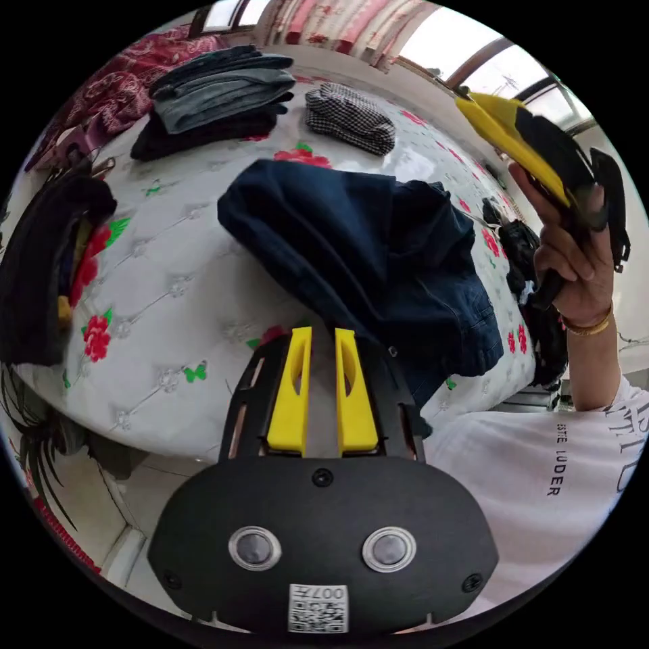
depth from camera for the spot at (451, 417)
Roughly 14.9 inches.
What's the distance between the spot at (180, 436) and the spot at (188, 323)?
7.3 inches
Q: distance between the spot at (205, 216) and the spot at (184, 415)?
Approximately 14.3 inches.
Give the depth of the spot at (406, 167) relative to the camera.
Maybe 20.5 inches.
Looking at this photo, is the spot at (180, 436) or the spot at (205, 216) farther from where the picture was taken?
That would be the spot at (205, 216).
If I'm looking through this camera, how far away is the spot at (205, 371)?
About 10.1 inches.
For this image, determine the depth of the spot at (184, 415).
9.1 inches.
